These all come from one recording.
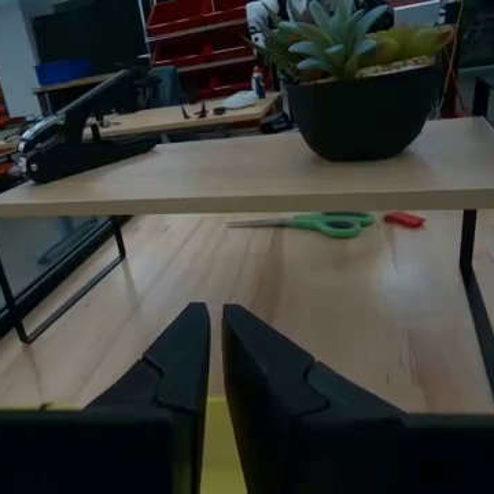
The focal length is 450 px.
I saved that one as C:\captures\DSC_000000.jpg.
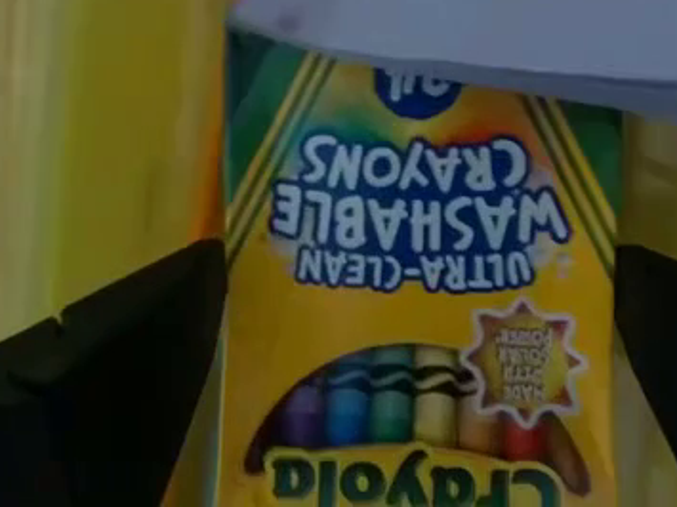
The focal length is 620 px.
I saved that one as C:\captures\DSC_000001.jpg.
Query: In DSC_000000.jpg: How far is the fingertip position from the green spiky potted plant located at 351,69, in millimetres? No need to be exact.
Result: 232 millimetres
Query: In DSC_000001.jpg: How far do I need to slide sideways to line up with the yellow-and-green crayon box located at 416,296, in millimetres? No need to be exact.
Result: Left: 3 millimetres
